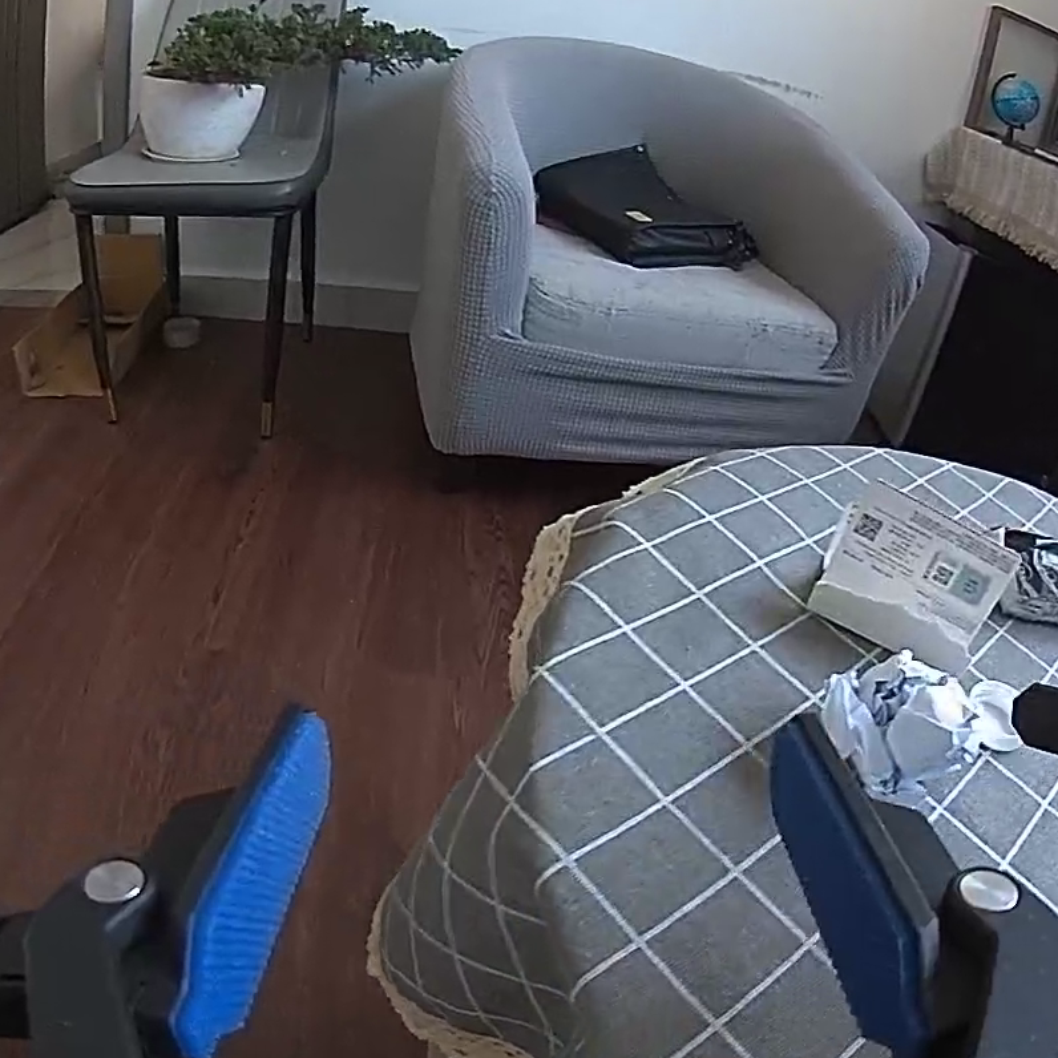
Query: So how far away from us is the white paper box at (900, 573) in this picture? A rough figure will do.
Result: Close to 327 mm.
